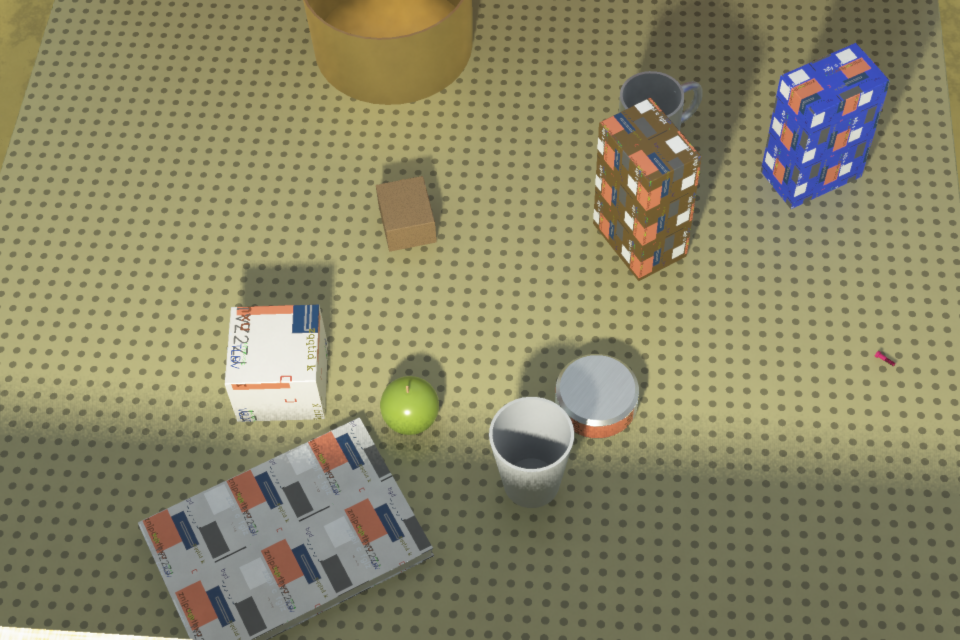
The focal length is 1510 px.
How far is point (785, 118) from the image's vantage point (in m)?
1.615

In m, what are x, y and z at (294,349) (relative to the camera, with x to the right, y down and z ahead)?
(-0.187, 0.030, 1.520)

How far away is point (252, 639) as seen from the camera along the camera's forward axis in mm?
1421

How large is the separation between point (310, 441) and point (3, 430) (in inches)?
12.86

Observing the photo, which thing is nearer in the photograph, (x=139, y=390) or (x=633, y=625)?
(x=633, y=625)

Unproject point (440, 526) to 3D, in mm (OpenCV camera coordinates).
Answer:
(-39, 205, 1498)

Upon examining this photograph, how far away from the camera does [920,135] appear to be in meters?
1.745

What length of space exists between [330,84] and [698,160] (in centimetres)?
51.2

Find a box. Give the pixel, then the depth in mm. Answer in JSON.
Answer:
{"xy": [277, 363], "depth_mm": 1512}

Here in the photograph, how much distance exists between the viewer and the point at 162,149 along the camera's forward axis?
5.795ft

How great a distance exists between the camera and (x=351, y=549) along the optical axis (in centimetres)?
146.8

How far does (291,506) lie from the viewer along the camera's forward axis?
4.903 ft

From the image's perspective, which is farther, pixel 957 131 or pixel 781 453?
pixel 957 131

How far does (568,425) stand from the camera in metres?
1.440

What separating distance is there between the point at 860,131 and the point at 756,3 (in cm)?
30.7

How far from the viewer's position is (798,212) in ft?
5.548

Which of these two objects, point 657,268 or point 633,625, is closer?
point 633,625

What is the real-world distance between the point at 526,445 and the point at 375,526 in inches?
6.73
